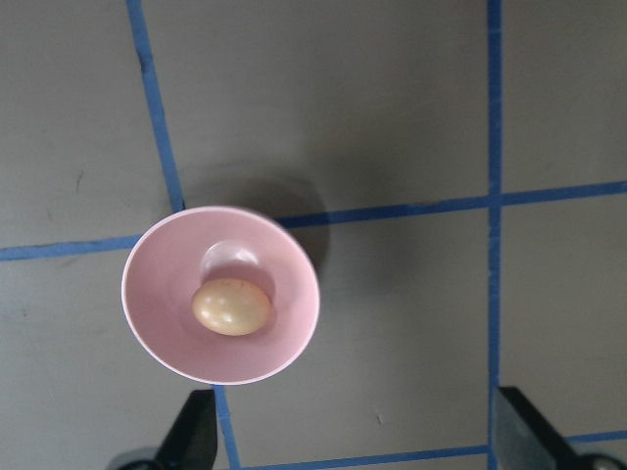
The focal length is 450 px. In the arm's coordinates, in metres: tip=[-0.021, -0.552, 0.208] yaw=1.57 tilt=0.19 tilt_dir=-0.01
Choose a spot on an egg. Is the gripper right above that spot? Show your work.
Egg: at (232, 306)
Spot straight below the gripper: (332, 233)
Offset right in the image ≈ -0.076 m
Offset up in the image ≈ -0.050 m
Image right, in the arm's axes = (cos(yaw), sin(yaw)) = (cos(1.57), sin(1.57)) = (0.001, 1.000)
Image up, in the arm's axes = (-sin(yaw), cos(yaw)) = (-1.000, 0.001)
Move = offset right × image right + offset up × image up = -0.076 × (0.001, 1.000) + (-0.050) × (-1.000, 0.001) = (0.050, -0.076) m
Target = tip + move = (-0.021, -0.552) + (0.050, -0.076) = (0.029, -0.628) m
Distance to move = √(0.050² + (-0.076)²) = 0.091 m
Lined up (within 0.02 m)? 0.091 ≥ 0.02, so no
